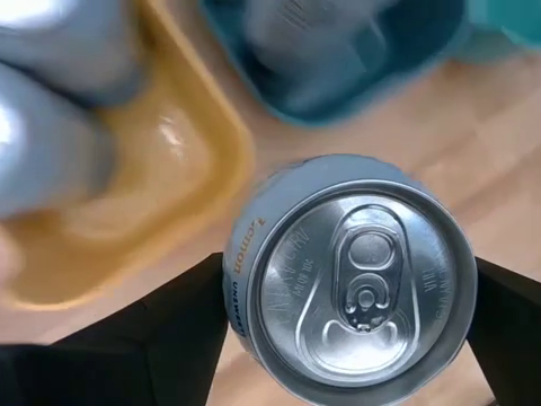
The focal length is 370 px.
Could you tell me the side and height adjustment to line the gripper up with the silver-and-blue soda can near x=67, y=40?
A) right: 10.3 cm, up: 6.8 cm B) right: 10.3 cm, down: 6.8 cm C) left: 10.3 cm, down: 6.8 cm D) left: 10.3 cm, up: 6.8 cm
D
Relative to where the hand is now, is the yellow tray near x=91, y=243 left or right?
A) left B) right
A
Would the silver-and-blue soda can near x=67, y=40 remain out ahead of the end effector after it moves 3 cm forward?
A) Yes B) No
A
How far ahead of the fingertips is the yellow tray near x=91, y=243, measured along the gripper's pointing direction?
A) 8.2 cm B) 5.3 cm C) 19.8 cm D) 12.8 cm
D
